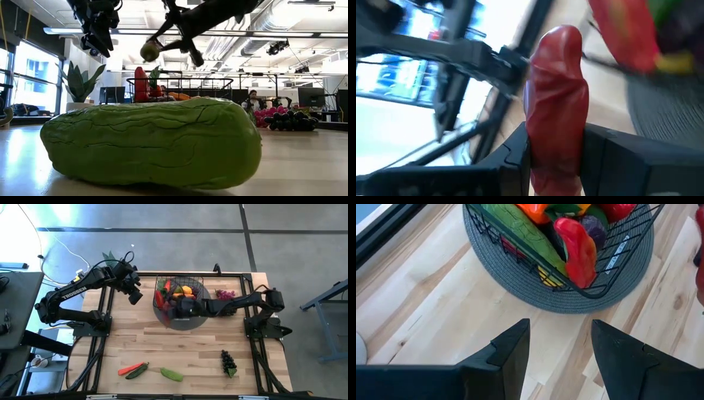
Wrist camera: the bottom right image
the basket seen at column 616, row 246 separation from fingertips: 30.8 cm.
